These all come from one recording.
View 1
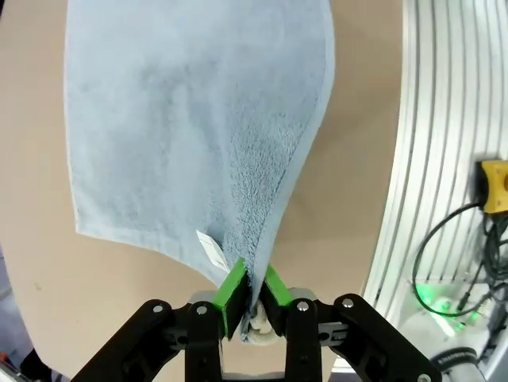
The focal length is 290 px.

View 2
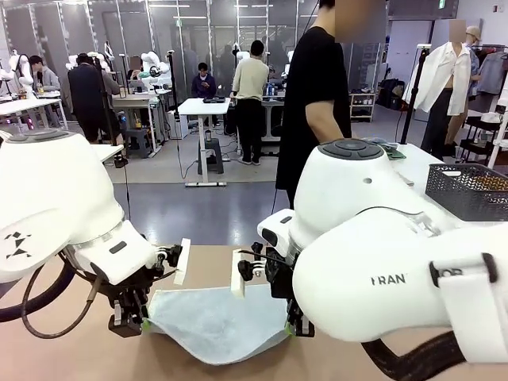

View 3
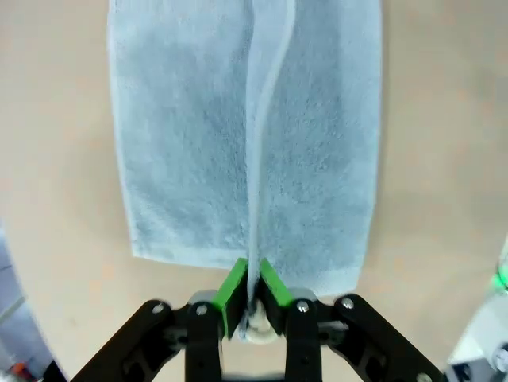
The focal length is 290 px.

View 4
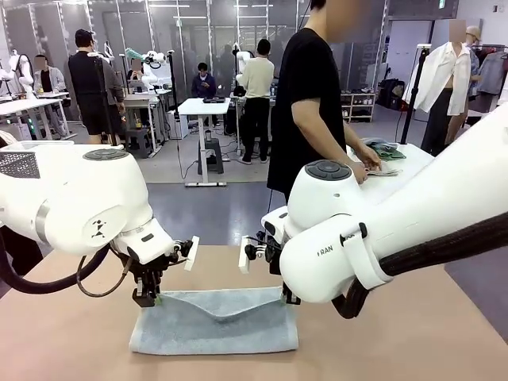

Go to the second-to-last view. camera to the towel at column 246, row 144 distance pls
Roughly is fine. 20 cm.
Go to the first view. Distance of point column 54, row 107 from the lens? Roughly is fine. 30 cm.
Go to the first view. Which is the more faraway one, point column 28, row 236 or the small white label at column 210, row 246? Point column 28, row 236.
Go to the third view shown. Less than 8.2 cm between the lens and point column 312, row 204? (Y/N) N.
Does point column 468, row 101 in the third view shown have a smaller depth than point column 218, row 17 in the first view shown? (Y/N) Y.
